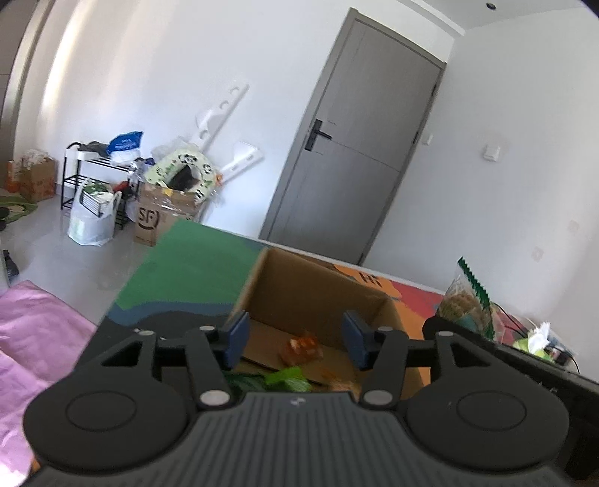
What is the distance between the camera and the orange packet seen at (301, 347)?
Approx. 28 cm
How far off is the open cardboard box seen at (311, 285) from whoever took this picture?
Approx. 30 cm
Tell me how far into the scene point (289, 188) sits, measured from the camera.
Approx. 192 cm
